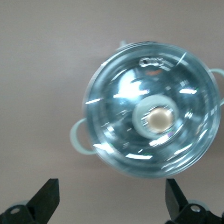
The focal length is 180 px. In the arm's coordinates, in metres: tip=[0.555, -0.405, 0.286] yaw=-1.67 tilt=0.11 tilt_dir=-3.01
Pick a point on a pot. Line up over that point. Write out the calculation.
Pot: at (153, 109)
Spot straight below the gripper: (116, 127)
Offset right in the picture ≈ 0.057 m
Offset up in the picture ≈ 0.046 m
Picture right, in the arm's axes = (cos(yaw), sin(yaw)) = (cos(-1.67), sin(-1.67)) = (-0.099, -0.995)
Picture up, in the arm's axes = (-sin(yaw), cos(yaw)) = (0.995, -0.099)
Move = offset right * picture right + offset up * picture up = 0.057 * (-0.099, -0.995) + 0.046 * (0.995, -0.099) = (0.040, -0.061) m
Goal = tip + move = (0.555, -0.405) + (0.040, -0.061) = (0.595, -0.466) m
Distance to move = sqrt(0.040^2 + (-0.061)^2) = 0.073 m
Already lined up (within 0.02 m)? 0.073 >= 0.02, so no
